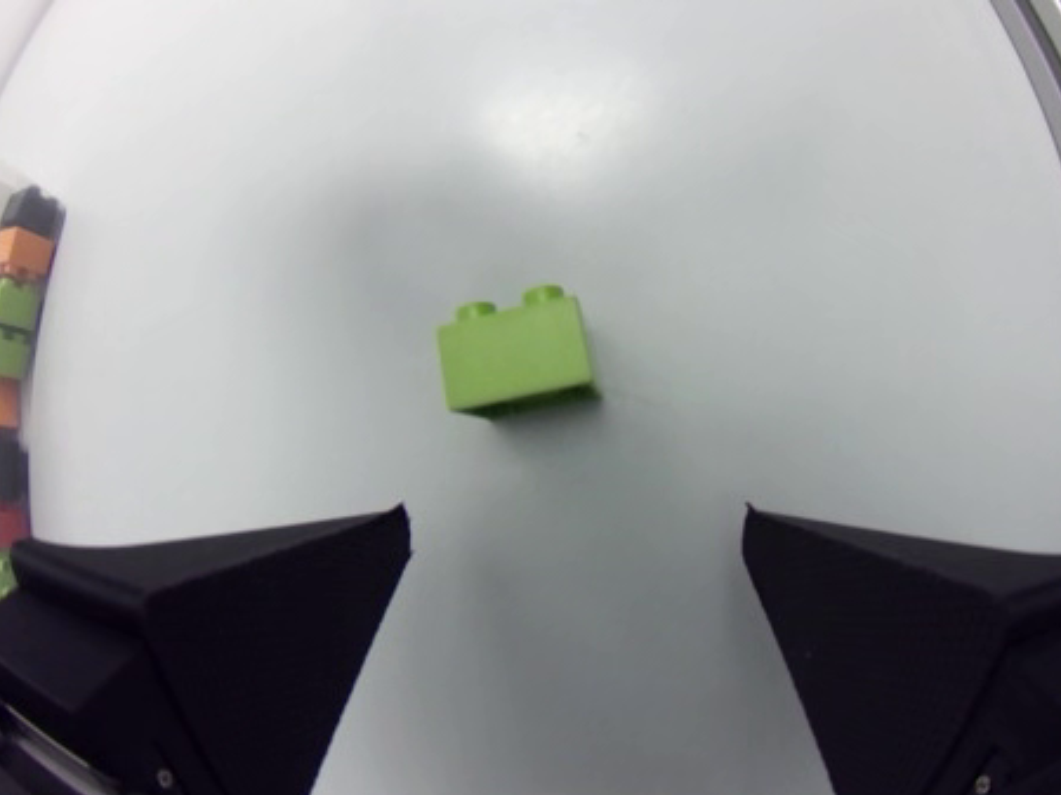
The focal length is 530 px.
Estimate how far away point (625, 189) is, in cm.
14.6
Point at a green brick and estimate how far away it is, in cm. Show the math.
Position in the image: (515, 357)
Opposite edges: (442, 366), (585, 338)
Size in the image = sqrt((585 - 442)^2 + (366 - 338)^2) = 146 px
True size: about 3.2 cm
Depth = focal length * true size / size in the image = 530 * 3.2 / 146 = 11.6 cm
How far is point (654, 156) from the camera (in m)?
0.146
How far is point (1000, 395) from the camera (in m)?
0.126
